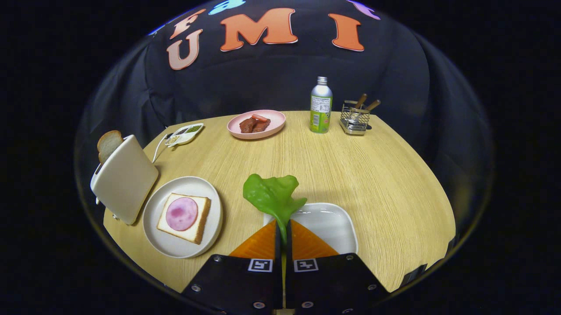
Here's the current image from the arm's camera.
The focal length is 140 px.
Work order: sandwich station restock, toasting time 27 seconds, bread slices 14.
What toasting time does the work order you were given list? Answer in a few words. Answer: 27 seconds
How long would a straight line from the white tray at x=333, y=223 to the leafy greens at x=272, y=194 be (inches)? Answer: Around 5.0 inches.
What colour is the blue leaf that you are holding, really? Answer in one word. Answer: Green
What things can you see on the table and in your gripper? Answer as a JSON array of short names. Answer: ["toaster", "slice of bread", "white plate", "bread with a pink round slice", "pink plate", "reddish-brown food pieces", "bottle", "wire basket", "green leaf", "white tray"]
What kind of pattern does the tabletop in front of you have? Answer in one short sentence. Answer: It has a light wood-grain pattern.
For this image, determine the depth of the white tray at x=333, y=223. I need it in inches. Answer: The camera is 8.1 inches from the white tray at x=333, y=223.
